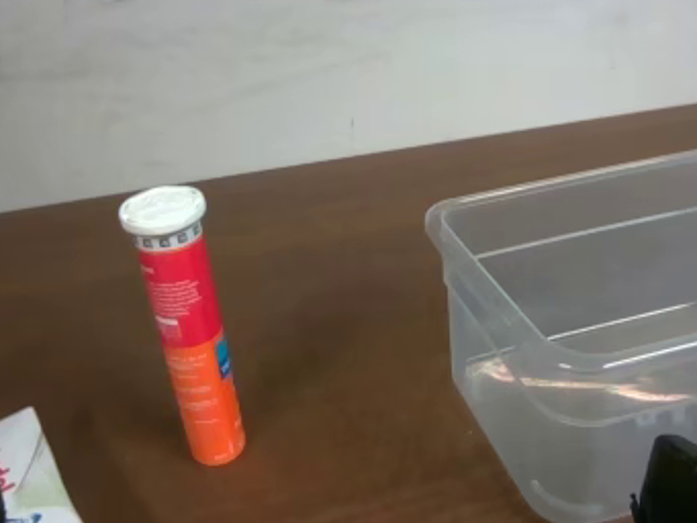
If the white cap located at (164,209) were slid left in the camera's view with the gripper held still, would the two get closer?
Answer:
no
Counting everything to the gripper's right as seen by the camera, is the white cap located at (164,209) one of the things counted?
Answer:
no
